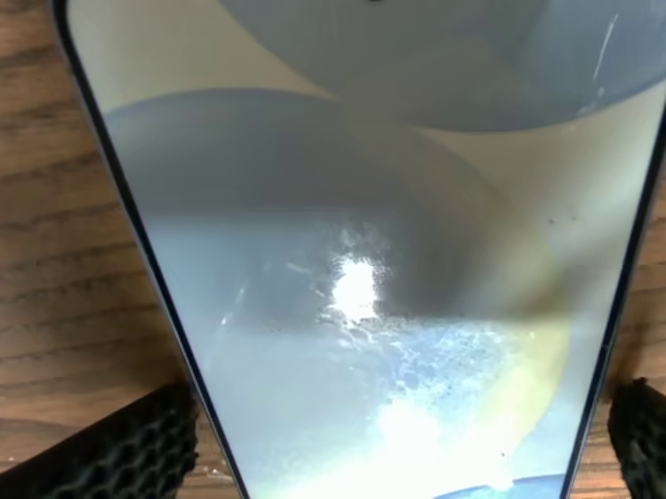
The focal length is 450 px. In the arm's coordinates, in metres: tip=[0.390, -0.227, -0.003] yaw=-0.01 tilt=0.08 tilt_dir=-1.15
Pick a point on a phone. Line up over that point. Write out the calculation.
Phone: pixel (385, 157)
Going straight down, the gripper lands at: (389, 403)
Offset right in the image ≈ -0.002 m
Offset up in the image ≈ 0.055 m
Image right, in the arm's axes = (cos(yaw), sin(yaw)) = (cos(-0.01), sin(-0.01)) = (1.000, -0.010)
Image up, in the arm's axes = (-sin(yaw), cos(yaw)) = (0.010, 1.000)
Move = offset right × image right + offset up × image up = -0.002 × (1.000, -0.010) + 0.055 × (0.010, 1.000) = (-0.001, 0.055) m
Goal = tip + move = (0.390, -0.227) + (-0.001, 0.055) = (0.389, -0.172) m
Distance to move = √((-0.001)² + 0.055²) = 0.055 m
Lined up before the move (within 0.02 m)? 0.055 ≥ 0.02, so no
